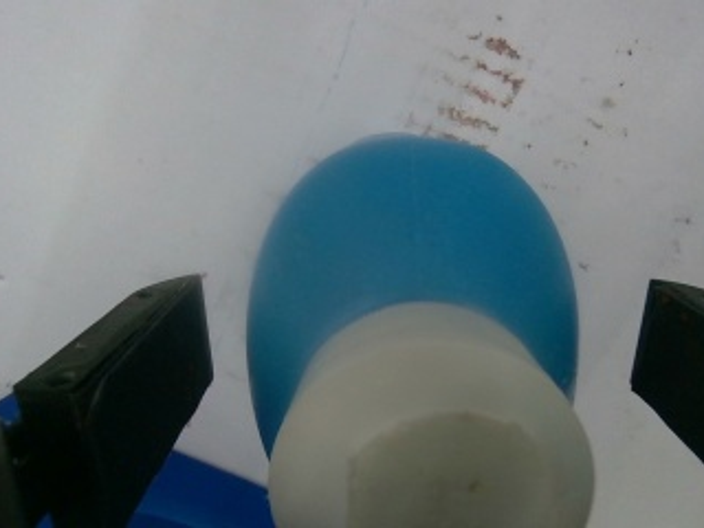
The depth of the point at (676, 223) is 9 inches.
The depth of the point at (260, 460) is 11 inches.
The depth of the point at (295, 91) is 9 inches.
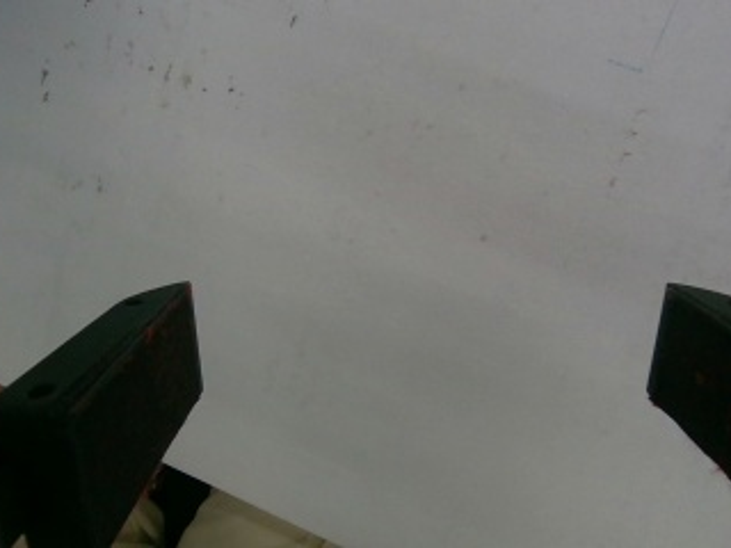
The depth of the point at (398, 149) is 9 inches.
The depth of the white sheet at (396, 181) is 9 inches.
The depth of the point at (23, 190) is 11 inches.
